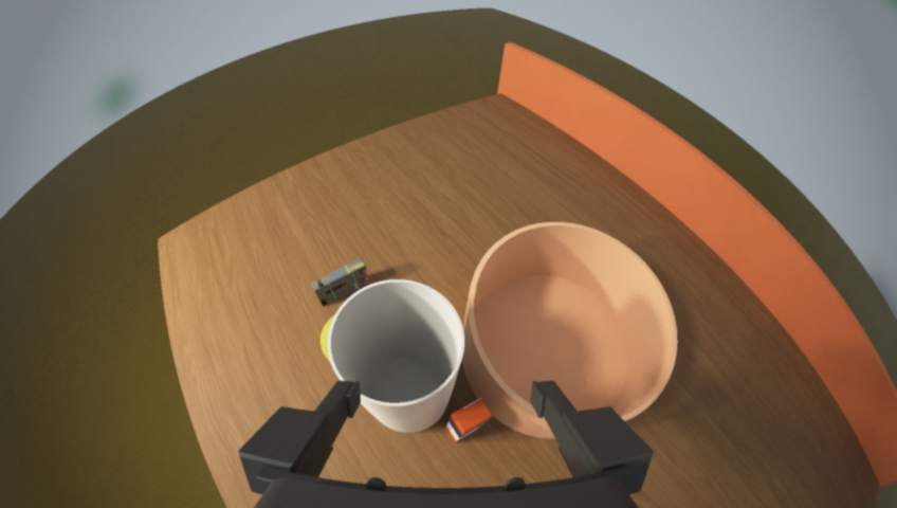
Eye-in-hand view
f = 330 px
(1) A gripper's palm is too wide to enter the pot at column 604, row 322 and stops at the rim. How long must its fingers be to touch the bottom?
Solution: 4 inches.
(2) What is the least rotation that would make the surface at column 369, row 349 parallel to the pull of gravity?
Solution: 1 degree.
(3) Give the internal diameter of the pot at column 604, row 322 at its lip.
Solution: 8 inches.
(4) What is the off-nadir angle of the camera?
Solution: 37 degrees.
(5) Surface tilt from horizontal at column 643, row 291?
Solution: 89 degrees.
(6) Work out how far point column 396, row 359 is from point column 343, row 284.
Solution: 4 inches.
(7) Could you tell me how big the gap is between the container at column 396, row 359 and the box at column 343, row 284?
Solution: 4 inches.
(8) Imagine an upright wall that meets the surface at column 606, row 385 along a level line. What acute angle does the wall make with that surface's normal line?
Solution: 0 degrees.
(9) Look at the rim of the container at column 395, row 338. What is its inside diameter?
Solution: 3 inches.
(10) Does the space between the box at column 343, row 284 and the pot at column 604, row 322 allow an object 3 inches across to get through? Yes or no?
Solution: Yes.
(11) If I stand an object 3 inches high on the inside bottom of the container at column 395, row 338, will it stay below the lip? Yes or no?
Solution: Yes.
